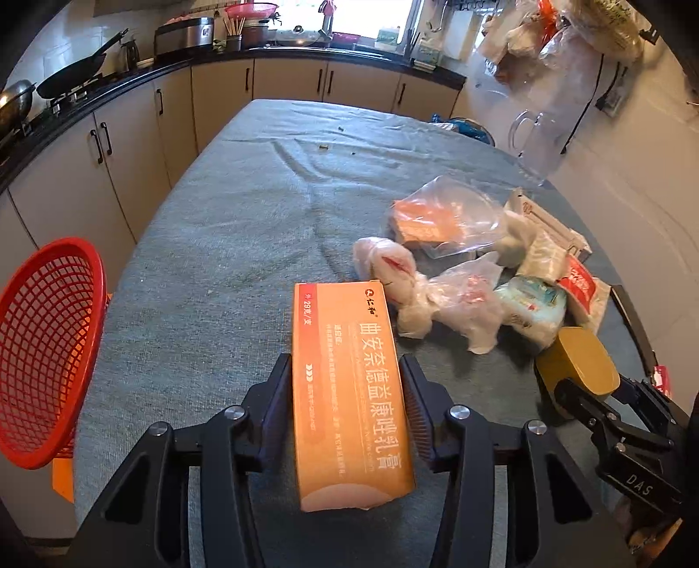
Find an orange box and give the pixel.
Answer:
[441,219]

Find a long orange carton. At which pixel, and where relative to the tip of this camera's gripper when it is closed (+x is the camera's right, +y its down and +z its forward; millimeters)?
(349, 389), offset (1, 3, -32)

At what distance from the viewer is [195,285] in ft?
0.50

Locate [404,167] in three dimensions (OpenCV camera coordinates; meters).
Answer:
(0.070, -0.153, 0.304)

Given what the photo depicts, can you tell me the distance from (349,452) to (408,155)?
36.1 centimetres

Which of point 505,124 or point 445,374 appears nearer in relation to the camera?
point 445,374

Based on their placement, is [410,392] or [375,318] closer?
[410,392]

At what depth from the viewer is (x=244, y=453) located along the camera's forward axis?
0.06 m

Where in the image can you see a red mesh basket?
(39, 350)

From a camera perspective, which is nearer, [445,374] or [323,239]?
[445,374]

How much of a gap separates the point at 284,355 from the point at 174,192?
203 millimetres

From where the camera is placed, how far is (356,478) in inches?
3.06

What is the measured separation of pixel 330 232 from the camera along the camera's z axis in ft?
0.67

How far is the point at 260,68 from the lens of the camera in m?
0.93

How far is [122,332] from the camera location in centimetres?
12.0

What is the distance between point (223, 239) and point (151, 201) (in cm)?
113.6

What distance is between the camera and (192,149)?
1.20 m

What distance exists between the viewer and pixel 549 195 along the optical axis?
16.54 inches

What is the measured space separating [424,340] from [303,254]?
0.10 metres

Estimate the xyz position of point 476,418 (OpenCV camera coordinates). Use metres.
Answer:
(0.041, 0.040, 0.071)
